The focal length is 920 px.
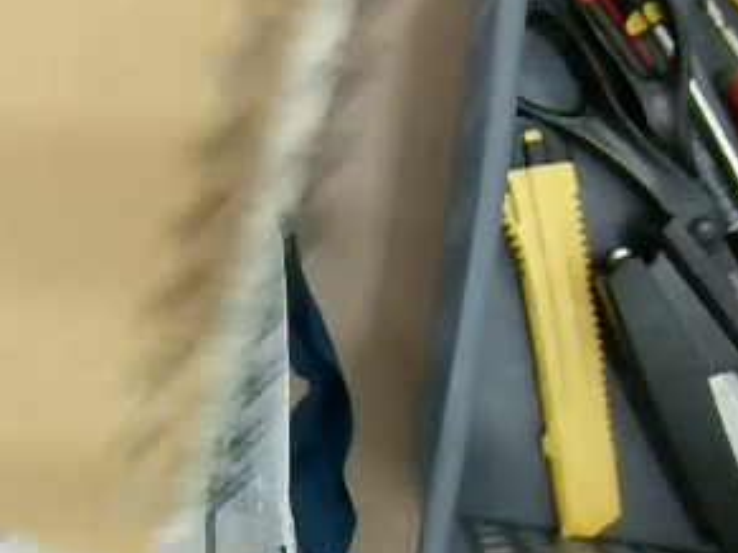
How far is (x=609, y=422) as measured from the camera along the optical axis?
349mm

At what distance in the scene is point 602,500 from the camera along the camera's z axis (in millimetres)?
342

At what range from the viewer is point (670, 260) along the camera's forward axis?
35.2 cm

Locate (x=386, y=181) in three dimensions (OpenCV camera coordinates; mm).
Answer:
(7, -37, 353)

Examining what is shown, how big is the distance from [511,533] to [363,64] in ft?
0.613

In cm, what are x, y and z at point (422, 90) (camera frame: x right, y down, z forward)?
(2.2, -7.3, 35.8)

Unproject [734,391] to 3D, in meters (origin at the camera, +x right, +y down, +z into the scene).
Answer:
(0.148, 0.042, 0.348)

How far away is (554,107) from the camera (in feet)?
1.157

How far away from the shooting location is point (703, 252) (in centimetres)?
35.1

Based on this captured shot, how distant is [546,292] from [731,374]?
3.43 inches

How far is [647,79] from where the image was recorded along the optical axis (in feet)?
1.133

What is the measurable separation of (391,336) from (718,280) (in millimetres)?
132

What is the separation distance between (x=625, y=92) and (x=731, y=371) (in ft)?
0.383

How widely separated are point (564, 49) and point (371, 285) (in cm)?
12.2

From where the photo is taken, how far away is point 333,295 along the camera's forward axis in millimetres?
347

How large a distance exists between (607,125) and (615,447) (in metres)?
0.124

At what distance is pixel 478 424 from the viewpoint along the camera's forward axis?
35.0cm

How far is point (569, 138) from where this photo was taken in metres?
0.350
